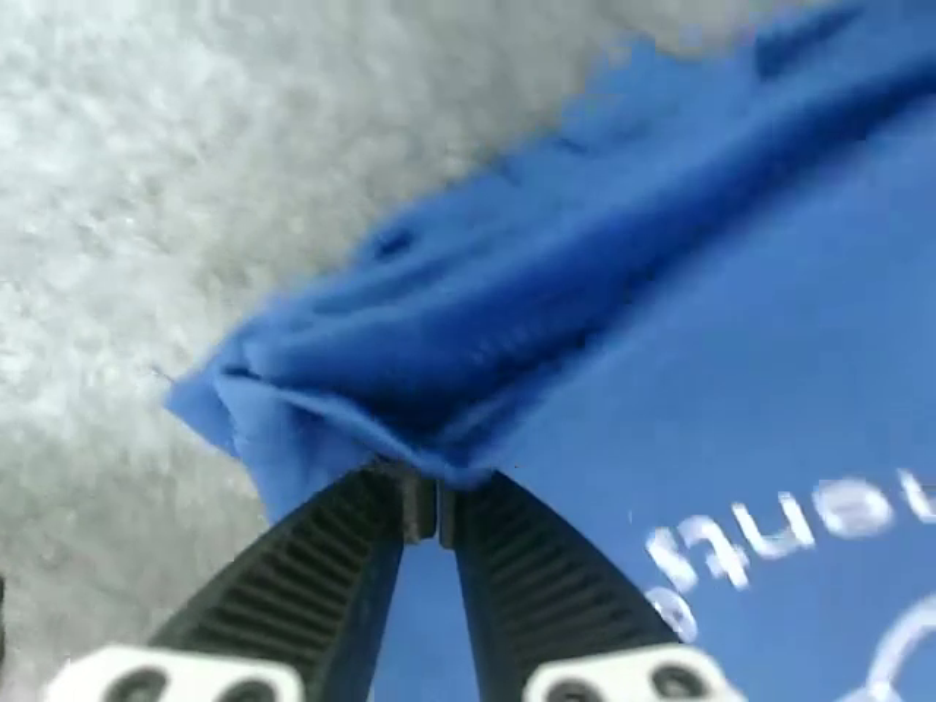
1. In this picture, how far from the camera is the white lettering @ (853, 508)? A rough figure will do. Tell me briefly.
That's 13 centimeters.
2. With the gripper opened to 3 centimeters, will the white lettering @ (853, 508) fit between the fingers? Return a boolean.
True
